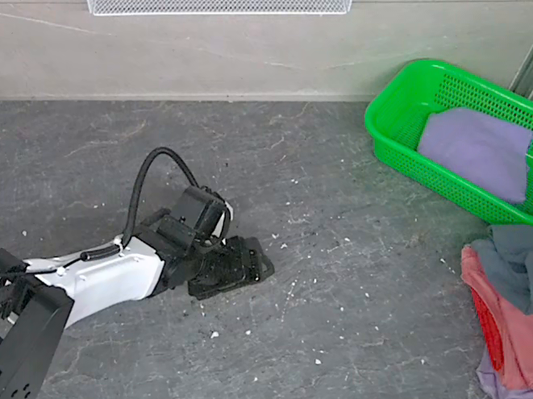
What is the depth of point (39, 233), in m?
1.029
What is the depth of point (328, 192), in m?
1.085
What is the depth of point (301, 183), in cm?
109.5
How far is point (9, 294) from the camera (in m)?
0.531
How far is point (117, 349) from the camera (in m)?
0.895
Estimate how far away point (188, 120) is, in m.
1.197
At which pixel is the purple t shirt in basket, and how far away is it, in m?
(488, 155), 1.107 m
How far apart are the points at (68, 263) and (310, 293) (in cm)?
51.8
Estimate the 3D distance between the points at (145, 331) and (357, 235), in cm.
39.8
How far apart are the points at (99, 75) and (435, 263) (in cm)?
73.2
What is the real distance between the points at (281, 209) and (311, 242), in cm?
8.2
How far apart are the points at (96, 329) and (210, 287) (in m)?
0.216
